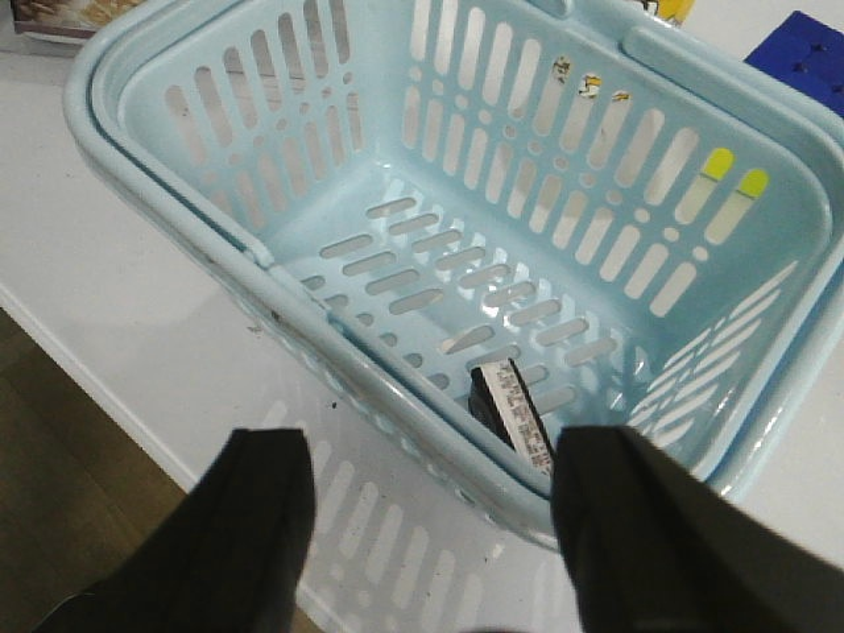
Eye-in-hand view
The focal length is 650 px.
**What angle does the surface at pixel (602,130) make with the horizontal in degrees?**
84

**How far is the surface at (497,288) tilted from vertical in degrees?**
90

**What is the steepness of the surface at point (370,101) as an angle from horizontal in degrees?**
84

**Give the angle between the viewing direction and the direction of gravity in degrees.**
28

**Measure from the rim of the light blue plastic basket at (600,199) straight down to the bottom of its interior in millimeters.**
181

